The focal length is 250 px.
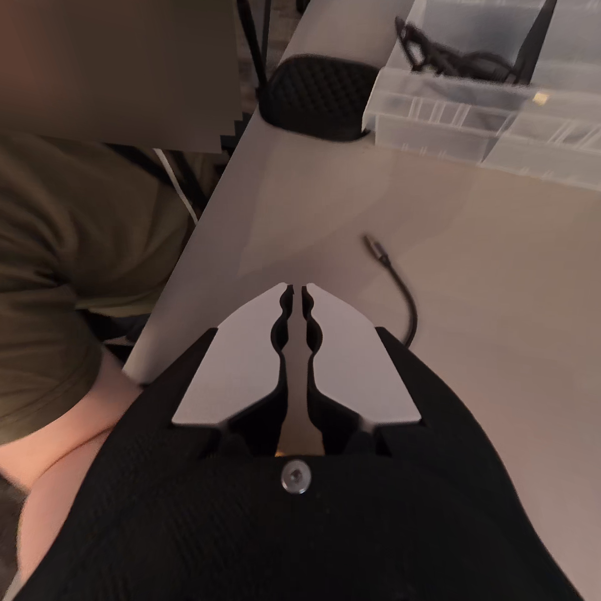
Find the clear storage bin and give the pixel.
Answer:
(455,130)

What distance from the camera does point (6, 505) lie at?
1.018 m

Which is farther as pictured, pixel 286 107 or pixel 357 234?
pixel 286 107

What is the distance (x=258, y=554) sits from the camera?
1.60 inches

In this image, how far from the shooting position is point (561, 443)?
23.5cm

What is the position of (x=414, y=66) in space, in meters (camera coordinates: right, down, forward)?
(0.113, -0.232, 0.251)

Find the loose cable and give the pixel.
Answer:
(413, 312)

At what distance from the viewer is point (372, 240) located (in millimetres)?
303

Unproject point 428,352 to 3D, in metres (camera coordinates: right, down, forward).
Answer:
(0.138, 0.057, 0.273)

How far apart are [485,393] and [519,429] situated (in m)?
0.040

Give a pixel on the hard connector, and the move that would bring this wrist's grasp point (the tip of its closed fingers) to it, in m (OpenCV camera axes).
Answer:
[375, 252], offset (0.090, -0.050, 0.152)

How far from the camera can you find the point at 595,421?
0.235 meters

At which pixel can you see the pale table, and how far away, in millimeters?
(471, 276), 285 millimeters

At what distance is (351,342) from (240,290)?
258mm

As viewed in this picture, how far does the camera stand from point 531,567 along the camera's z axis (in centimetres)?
4.2

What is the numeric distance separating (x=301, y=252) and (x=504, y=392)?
0.264 metres

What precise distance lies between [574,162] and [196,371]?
0.406 meters

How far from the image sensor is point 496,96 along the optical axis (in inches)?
9.13

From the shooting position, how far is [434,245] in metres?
0.301

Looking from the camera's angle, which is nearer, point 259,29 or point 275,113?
point 275,113

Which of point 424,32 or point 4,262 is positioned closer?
point 4,262
